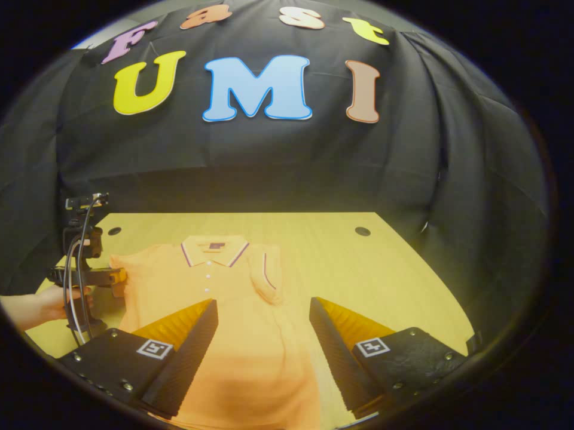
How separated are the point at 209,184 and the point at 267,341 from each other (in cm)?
54.2

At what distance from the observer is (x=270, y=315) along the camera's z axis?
0.293 m

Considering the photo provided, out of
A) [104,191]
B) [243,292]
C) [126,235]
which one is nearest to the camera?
[243,292]

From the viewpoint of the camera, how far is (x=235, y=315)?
0.281 metres

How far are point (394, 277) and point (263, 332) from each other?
342mm

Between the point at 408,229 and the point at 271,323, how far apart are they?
0.765 meters

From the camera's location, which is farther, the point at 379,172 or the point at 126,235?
the point at 379,172

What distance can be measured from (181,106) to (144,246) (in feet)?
1.672

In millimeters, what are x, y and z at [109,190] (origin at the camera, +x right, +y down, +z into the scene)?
(-684, -120, 494)

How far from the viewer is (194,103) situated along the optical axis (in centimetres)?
45.6

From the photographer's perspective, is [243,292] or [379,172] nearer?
[243,292]

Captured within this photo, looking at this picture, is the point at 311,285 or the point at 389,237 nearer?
the point at 311,285

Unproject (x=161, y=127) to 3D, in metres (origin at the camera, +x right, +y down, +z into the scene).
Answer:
(-0.400, -0.338, 0.466)

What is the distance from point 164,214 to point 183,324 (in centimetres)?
62.7

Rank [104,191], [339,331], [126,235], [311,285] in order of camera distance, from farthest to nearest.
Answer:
[104,191] > [126,235] > [311,285] > [339,331]

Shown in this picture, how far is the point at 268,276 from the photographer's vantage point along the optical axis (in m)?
0.362

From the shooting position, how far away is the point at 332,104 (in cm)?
52.5

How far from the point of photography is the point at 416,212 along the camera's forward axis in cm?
71.4

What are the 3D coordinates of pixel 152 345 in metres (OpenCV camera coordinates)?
(-0.061, 0.071, 0.052)

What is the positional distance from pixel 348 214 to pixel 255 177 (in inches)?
15.06

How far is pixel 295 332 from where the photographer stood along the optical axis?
26.2 centimetres

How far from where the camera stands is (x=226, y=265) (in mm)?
393

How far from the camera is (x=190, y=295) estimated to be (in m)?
0.300
